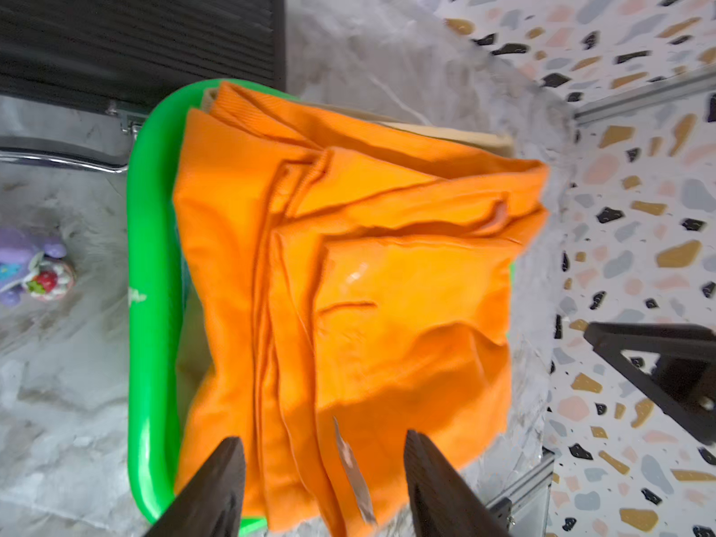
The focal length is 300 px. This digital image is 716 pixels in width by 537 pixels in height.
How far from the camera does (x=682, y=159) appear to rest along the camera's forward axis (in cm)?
60.2

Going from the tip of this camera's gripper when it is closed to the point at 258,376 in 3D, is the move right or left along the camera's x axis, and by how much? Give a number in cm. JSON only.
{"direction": "left", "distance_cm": 4.5}

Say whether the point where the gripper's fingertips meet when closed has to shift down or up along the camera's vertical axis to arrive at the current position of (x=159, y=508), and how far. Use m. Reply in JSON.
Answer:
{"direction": "down", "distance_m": 0.069}

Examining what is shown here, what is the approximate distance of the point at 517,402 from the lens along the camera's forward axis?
2.051 ft

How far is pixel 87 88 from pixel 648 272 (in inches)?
33.70

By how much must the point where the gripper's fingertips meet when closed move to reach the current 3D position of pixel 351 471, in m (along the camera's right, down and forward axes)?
(0.005, 0.061, 0.084)

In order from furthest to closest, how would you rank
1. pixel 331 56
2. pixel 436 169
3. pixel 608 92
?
pixel 608 92
pixel 331 56
pixel 436 169

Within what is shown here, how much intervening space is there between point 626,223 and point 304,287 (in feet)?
2.443

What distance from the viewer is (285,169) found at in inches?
6.01

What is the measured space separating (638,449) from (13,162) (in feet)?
3.241

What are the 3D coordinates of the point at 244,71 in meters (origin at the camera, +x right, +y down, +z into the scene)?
(-0.075, -0.120, 0.191)

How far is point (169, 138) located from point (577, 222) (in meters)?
0.806

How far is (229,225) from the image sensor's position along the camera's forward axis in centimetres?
14.6

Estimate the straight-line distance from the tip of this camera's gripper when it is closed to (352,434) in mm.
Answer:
112

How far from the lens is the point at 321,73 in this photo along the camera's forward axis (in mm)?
298

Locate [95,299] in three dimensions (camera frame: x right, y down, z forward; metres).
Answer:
(-0.191, 0.021, 0.199)

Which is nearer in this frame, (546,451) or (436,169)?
(436,169)

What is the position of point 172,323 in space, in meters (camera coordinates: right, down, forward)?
(-0.098, 0.027, 0.147)

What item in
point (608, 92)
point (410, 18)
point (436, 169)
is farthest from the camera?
point (608, 92)

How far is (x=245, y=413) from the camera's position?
0.158m

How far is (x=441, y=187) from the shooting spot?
208 mm

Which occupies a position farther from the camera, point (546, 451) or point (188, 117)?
point (546, 451)

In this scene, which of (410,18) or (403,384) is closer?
(403,384)

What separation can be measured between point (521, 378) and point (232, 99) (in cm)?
66.7

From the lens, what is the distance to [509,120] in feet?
1.701

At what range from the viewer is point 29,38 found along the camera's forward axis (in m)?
0.131

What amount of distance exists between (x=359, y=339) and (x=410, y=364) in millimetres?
59
